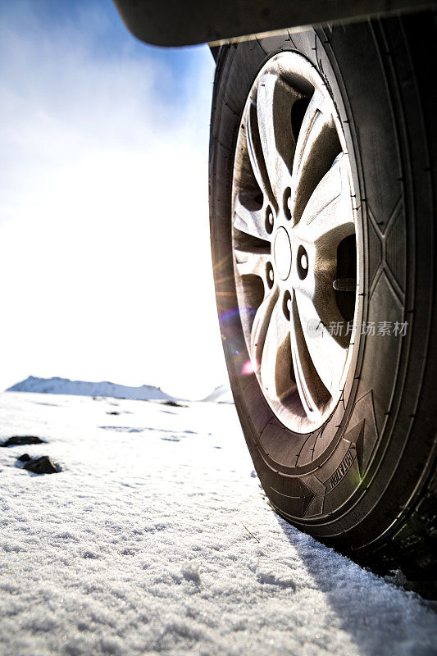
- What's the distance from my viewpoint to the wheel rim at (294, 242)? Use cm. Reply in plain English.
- The estimated depth of the wheel rim at (294, 242) from the camera is 52.8 cm.
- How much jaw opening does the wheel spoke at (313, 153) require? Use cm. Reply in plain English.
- The wheel spoke at (313, 153) is approximately 4.2 cm in width.
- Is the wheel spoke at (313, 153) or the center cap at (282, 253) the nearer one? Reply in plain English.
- Measured from the camera, the closer of the wheel spoke at (313, 153) and the center cap at (282, 253) is the wheel spoke.
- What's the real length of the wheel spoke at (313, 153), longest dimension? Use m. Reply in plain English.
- Physically, the wheel spoke at (313, 153) is about 0.144 m in length.
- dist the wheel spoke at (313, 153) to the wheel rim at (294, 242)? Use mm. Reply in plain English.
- Going straight from the wheel spoke at (313, 153) to the wheel rim at (294, 242) covers 100 mm.
